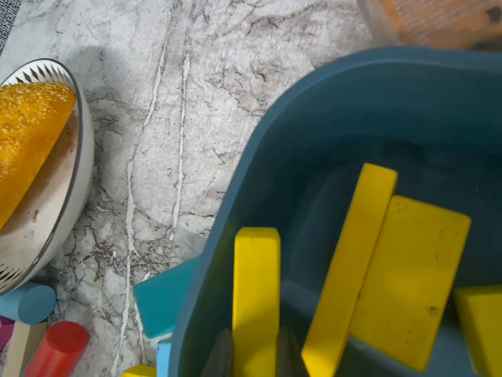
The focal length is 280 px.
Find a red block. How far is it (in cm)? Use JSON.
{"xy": [65, 343], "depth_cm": 20.8}
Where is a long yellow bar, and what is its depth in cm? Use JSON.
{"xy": [328, 334], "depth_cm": 11.6}
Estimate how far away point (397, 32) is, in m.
0.12
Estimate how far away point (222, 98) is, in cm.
21.4
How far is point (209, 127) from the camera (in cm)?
21.3
